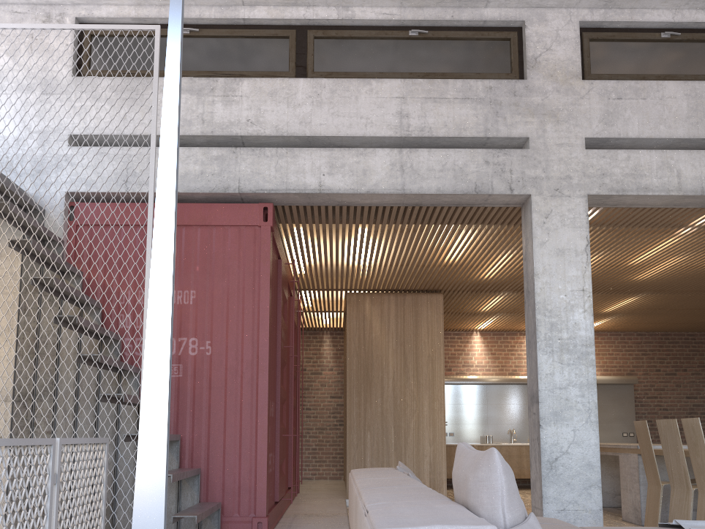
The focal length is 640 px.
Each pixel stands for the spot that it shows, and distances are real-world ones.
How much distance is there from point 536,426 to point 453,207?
89.2 inches

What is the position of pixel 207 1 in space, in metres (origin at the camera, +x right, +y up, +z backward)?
(-1.38, 2.48, -6.51)

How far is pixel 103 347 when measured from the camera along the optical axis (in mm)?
5678

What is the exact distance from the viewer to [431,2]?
654cm

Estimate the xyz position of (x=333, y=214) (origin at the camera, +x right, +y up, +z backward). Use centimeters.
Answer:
(-21, 53, -697)

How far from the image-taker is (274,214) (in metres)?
6.28

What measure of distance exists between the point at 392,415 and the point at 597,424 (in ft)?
13.7

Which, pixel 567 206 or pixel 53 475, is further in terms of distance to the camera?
pixel 567 206

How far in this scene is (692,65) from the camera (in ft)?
21.8

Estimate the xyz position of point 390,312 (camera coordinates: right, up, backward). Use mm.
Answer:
(574, -737, -9784)

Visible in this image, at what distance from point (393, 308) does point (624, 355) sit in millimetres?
6641

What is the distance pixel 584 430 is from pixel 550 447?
346 millimetres

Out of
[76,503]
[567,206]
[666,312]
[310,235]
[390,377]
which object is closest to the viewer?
[76,503]

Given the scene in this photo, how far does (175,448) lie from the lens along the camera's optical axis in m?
5.46

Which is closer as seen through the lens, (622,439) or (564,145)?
(564,145)

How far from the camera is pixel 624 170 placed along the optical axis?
20.4ft

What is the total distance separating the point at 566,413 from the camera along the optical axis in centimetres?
561

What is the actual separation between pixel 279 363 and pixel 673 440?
4017 mm

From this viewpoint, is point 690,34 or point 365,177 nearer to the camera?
point 365,177

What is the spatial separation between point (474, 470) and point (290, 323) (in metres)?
7.00

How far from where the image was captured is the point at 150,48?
6.55 meters

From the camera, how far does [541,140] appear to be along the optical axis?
6.28 meters

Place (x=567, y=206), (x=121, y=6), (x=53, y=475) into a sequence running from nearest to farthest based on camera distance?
1. (x=53, y=475)
2. (x=567, y=206)
3. (x=121, y=6)
